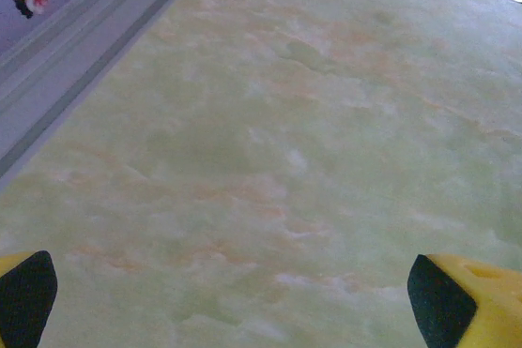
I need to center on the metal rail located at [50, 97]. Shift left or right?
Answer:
Left.
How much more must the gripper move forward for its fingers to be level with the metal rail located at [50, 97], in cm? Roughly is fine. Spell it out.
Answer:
Fifteen centimetres.
